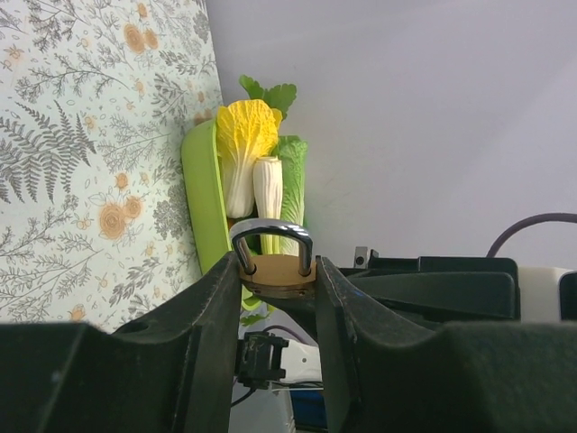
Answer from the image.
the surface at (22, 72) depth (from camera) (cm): 34.6
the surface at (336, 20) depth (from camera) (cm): 67.1
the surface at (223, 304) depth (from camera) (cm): 10.0
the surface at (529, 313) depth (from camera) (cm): 18.2
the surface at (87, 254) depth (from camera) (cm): 40.6
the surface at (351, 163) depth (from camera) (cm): 74.4
